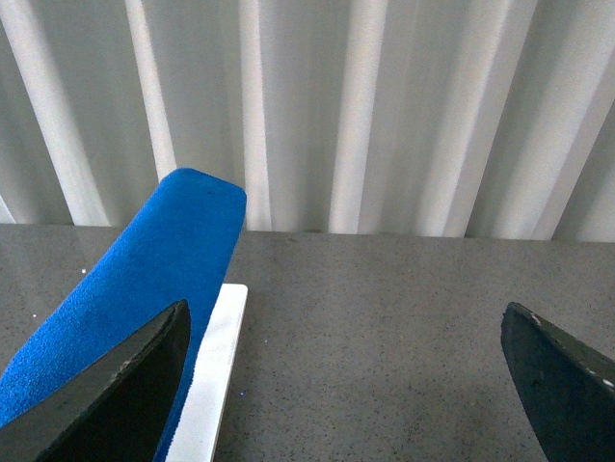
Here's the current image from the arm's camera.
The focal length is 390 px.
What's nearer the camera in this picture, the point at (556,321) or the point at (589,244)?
point at (556,321)
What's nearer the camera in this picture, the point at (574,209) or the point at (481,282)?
point at (481,282)
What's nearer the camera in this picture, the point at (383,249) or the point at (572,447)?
point at (572,447)
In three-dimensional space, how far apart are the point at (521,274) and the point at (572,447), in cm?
59.1
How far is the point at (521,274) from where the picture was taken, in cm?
59.7
